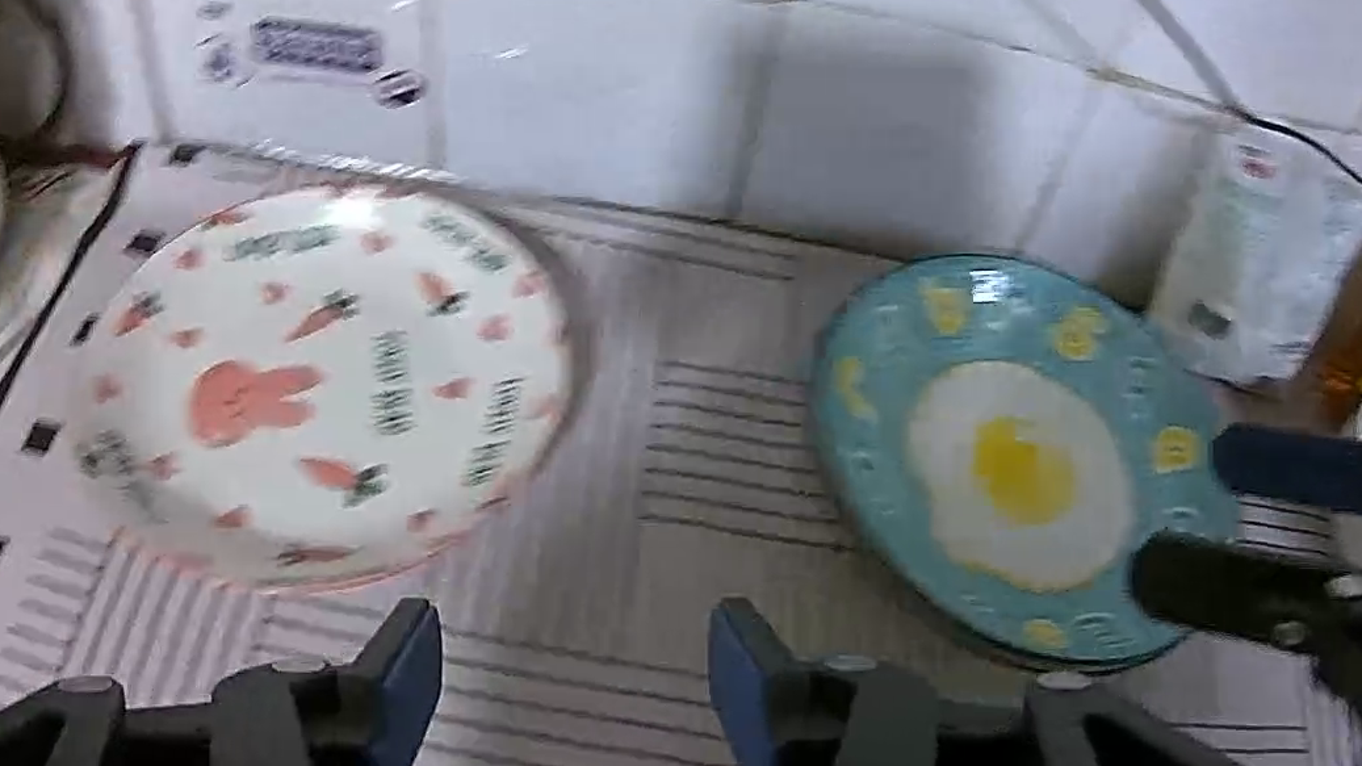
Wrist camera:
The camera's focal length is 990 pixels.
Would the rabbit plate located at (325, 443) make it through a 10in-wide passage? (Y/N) Y
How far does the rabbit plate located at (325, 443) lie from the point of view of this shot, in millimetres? I'd estimate 428mm.
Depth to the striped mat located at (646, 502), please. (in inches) I'd say 16.8in.
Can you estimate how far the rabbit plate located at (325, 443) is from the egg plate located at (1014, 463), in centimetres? About 31.6cm.
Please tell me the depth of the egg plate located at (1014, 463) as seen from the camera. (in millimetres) Depth: 424mm.
